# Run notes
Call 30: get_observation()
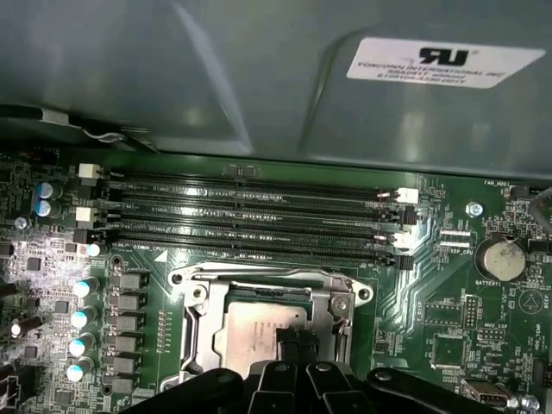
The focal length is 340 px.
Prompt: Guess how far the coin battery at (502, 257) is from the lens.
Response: Approximately 16.3 cm.

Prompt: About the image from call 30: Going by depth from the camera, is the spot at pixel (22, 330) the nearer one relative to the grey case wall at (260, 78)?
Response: No.

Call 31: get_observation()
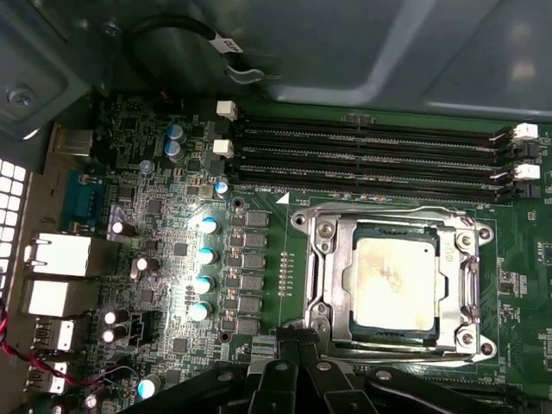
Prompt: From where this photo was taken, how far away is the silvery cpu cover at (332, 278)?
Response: Approximately 16.2 cm.

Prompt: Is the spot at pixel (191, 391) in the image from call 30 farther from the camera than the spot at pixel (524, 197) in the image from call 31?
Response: No.

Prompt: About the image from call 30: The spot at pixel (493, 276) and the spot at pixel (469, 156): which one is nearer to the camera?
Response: The spot at pixel (469, 156).

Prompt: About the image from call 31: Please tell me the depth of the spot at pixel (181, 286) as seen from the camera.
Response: Approximately 16.8 cm.

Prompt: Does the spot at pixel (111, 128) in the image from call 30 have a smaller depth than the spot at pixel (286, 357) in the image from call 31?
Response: No.

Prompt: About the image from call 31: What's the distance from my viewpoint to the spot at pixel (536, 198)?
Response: Approximately 15.7 cm.

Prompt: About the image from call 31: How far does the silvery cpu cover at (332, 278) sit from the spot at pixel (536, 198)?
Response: Approximately 10.2 cm.

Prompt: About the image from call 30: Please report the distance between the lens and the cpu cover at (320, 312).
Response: Approximately 16.3 cm.

